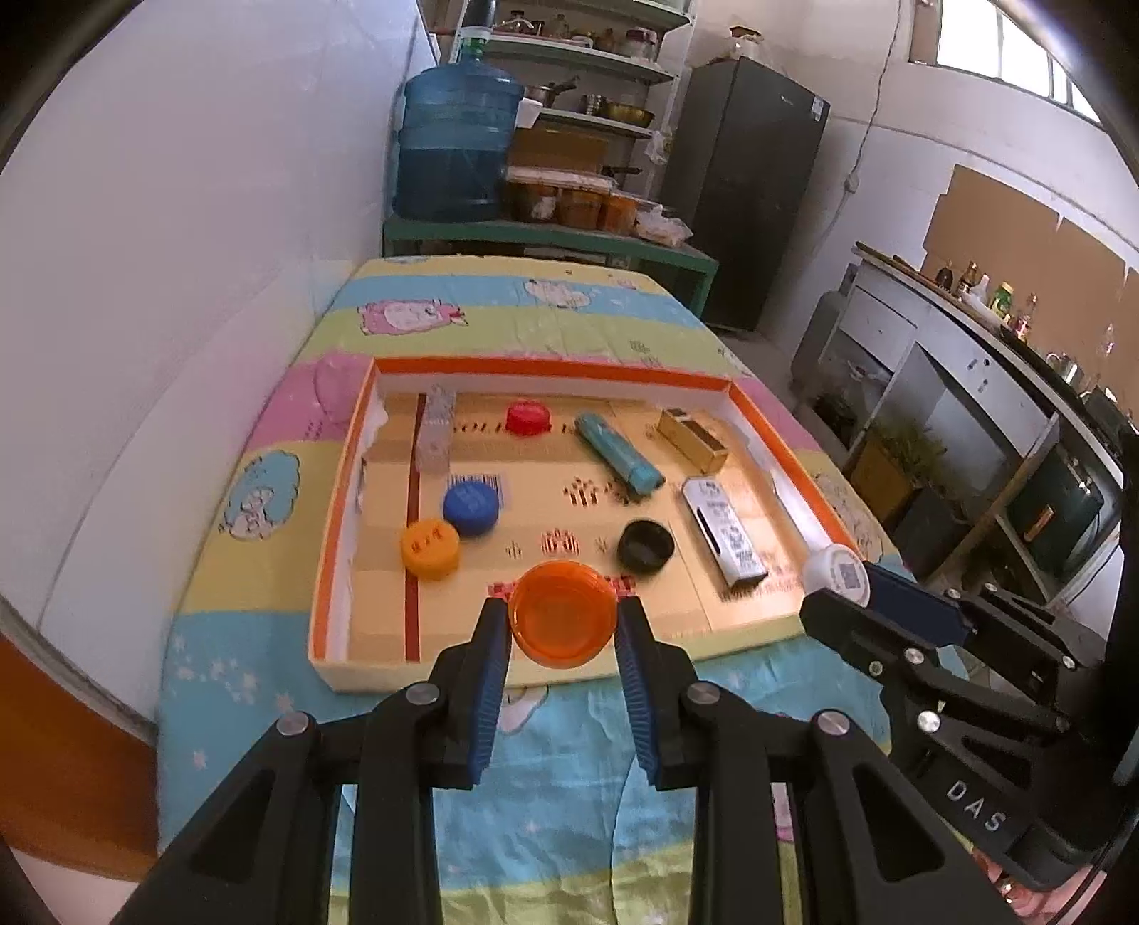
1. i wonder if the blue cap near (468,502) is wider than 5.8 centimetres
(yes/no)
no
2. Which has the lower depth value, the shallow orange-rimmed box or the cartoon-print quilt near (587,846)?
the cartoon-print quilt
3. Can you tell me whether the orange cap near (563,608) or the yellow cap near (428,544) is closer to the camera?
the orange cap
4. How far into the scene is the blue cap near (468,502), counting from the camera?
roughly 22.3 centimetres
